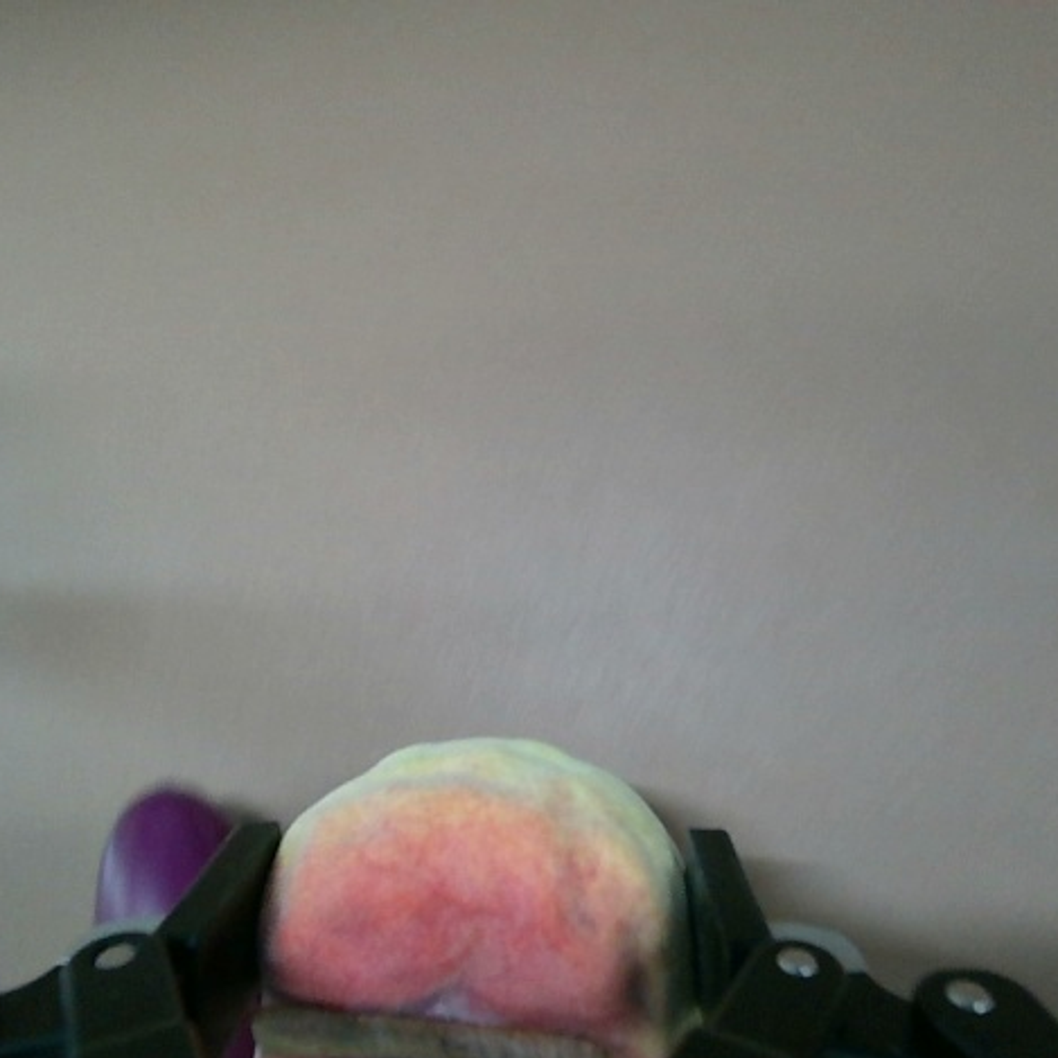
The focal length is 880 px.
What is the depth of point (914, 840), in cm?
17.5
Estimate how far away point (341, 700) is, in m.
0.219
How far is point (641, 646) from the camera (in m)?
0.201
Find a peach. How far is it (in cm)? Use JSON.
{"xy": [488, 880], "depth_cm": 12.6}
